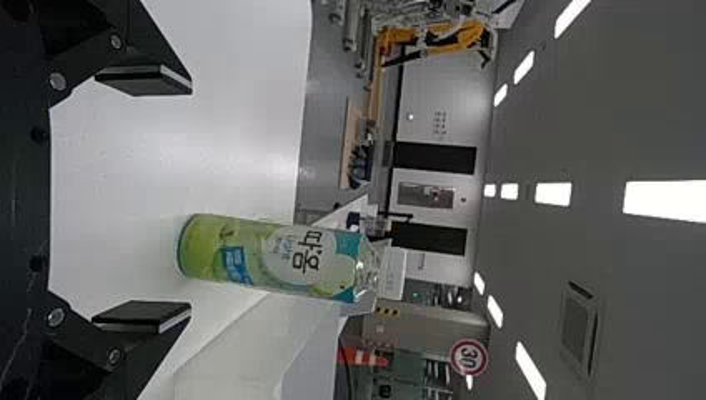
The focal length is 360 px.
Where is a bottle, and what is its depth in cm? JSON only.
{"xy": [310, 262], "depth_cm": 27.0}
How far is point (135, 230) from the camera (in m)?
0.27
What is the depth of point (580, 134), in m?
4.27
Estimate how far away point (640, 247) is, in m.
2.82
